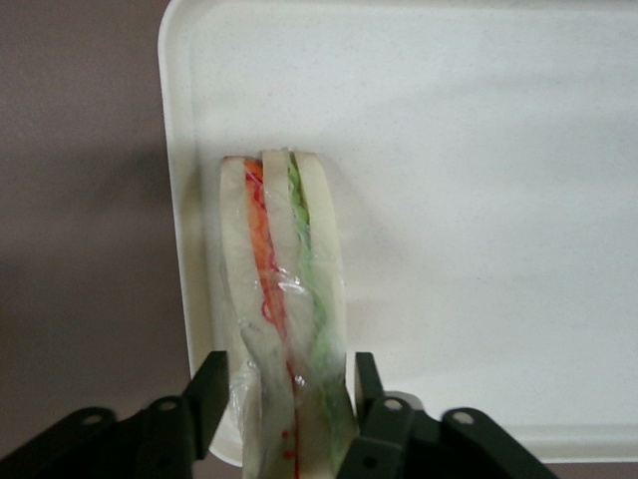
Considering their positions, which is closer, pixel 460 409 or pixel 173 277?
pixel 460 409

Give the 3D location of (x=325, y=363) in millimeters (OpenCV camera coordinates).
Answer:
(1, 43, 140)

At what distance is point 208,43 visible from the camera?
18.0cm

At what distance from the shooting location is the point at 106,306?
220mm

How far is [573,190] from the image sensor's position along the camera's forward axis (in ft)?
0.674

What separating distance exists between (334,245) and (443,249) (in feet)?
0.264

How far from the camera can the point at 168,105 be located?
7.35 inches

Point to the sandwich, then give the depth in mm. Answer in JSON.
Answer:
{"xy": [281, 300], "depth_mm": 146}

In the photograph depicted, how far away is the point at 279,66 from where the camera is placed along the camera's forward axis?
7.24 inches

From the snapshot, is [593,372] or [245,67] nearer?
[245,67]

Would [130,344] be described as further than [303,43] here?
Yes

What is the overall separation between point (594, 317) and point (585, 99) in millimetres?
126

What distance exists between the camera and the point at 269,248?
0.156m

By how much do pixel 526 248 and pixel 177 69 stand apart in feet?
0.671

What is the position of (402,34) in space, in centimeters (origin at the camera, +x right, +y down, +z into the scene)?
(3.8, -9.9, 18.1)

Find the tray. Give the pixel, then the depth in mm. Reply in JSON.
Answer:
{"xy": [478, 150], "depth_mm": 198}

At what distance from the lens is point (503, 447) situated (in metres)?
0.095

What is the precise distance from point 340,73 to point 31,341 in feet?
0.755

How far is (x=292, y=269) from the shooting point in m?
0.152
